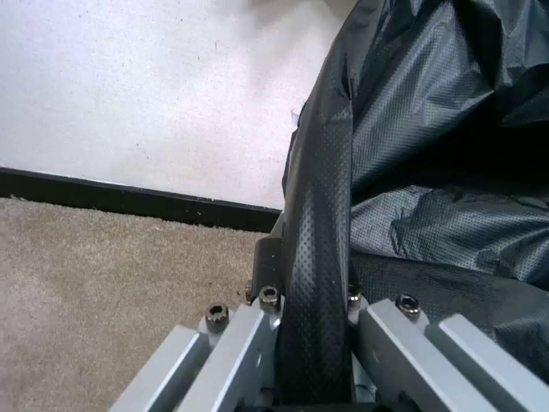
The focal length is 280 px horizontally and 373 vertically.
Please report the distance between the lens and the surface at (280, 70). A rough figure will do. 45cm.
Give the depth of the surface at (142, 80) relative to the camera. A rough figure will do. 44cm.
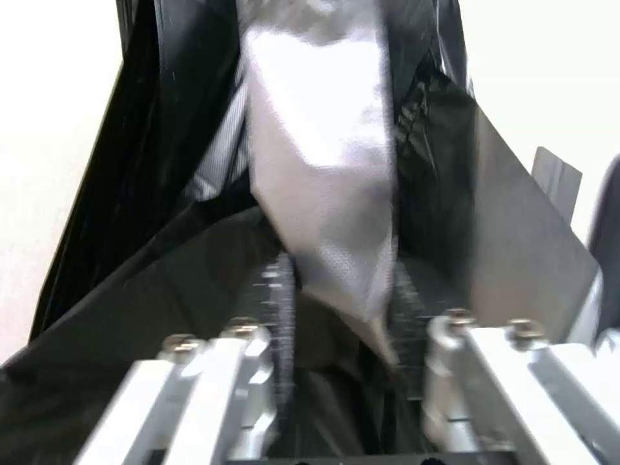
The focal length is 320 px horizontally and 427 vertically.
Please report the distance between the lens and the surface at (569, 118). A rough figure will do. 51cm.
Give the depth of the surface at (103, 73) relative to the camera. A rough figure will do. 22cm.
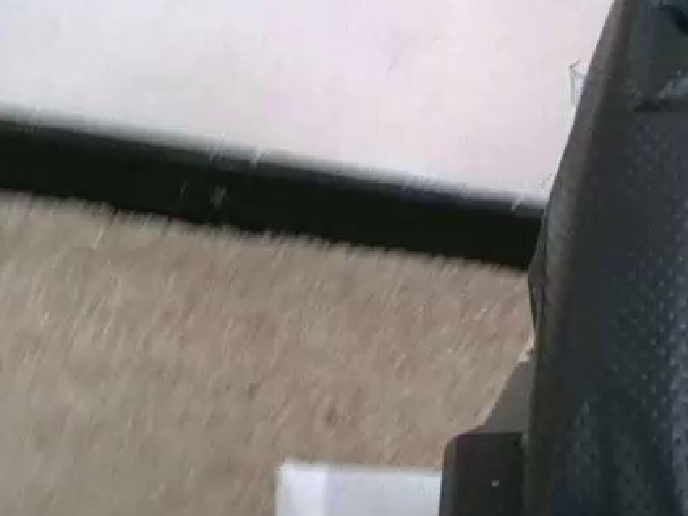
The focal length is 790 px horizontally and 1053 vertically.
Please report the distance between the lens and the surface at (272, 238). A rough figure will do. 63cm.
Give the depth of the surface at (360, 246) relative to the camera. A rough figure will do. 63cm.
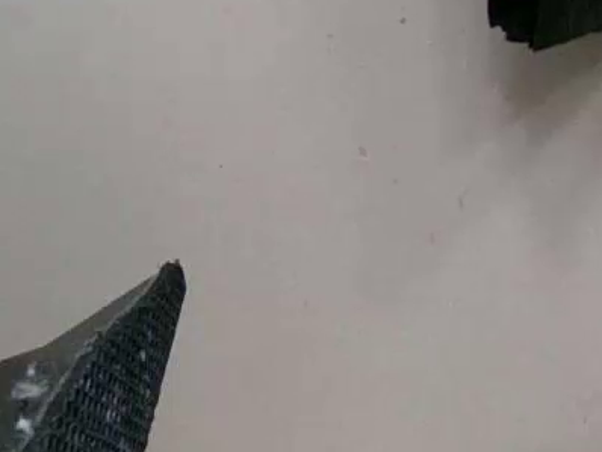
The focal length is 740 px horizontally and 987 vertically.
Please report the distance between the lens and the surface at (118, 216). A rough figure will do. 61cm.
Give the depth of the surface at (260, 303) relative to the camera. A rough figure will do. 62cm.
